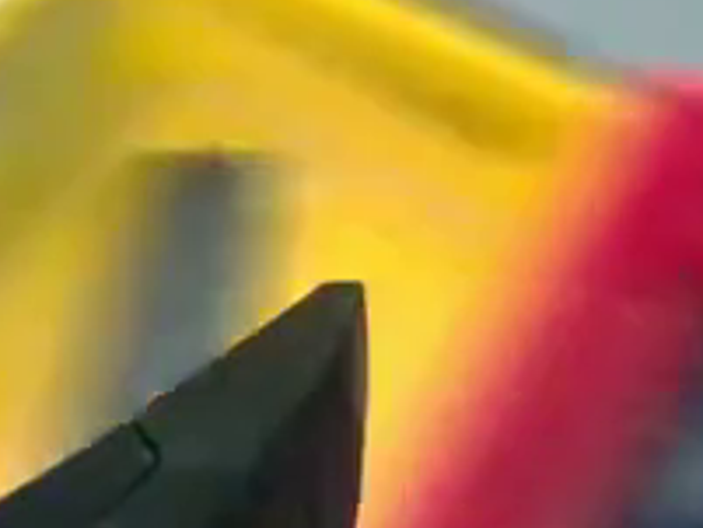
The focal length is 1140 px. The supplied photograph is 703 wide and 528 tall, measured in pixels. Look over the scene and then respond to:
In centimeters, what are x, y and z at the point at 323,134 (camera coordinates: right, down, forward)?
(-0.5, -2.6, 22.6)

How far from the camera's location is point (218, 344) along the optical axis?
214mm

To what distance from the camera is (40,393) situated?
213 mm

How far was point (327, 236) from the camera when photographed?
0.735 ft

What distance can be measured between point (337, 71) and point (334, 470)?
133mm

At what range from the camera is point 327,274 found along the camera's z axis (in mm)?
221

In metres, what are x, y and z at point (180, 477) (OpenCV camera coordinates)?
(-0.010, 0.013, 0.072)

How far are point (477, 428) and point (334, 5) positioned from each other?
0.086 meters

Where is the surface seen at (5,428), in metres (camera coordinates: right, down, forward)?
(-0.060, 0.028, 0.210)

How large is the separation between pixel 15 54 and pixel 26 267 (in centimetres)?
4.0

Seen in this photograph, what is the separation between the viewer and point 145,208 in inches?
8.98

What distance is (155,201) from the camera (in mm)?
229

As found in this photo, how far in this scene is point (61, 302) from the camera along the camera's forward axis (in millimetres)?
220

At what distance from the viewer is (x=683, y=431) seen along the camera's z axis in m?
0.200

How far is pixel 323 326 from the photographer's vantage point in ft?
0.323
